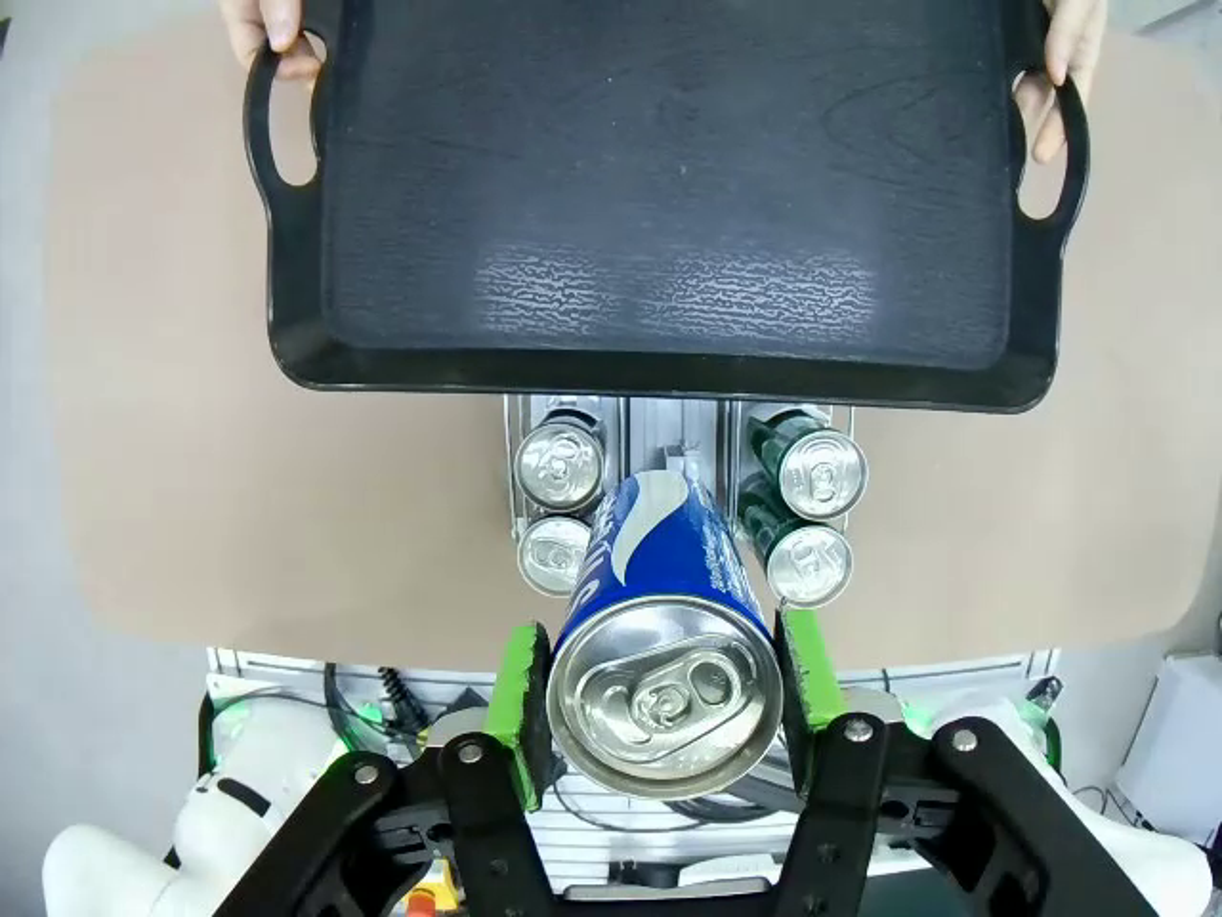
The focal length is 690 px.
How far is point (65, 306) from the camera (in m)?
0.504
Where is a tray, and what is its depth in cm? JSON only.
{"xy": [711, 199], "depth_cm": 29.9}
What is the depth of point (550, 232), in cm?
30.7
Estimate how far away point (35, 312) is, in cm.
137.5
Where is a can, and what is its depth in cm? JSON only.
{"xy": [816, 467], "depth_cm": 37.3}
